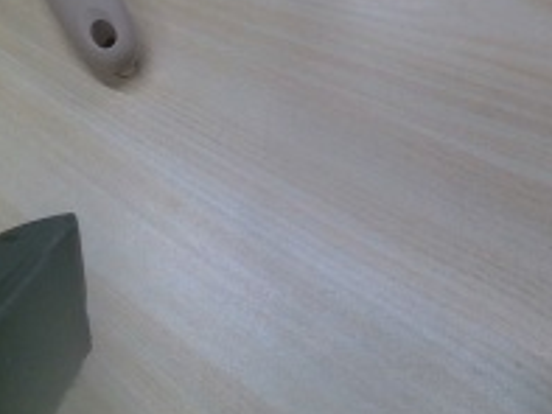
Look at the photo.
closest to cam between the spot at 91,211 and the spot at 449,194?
It's the spot at 449,194.

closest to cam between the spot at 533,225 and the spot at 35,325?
It's the spot at 35,325.

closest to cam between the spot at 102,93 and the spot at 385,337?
It's the spot at 385,337.

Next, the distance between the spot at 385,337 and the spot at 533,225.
4.4 cm or so.

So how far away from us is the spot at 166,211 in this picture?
Roughly 16.7 cm.

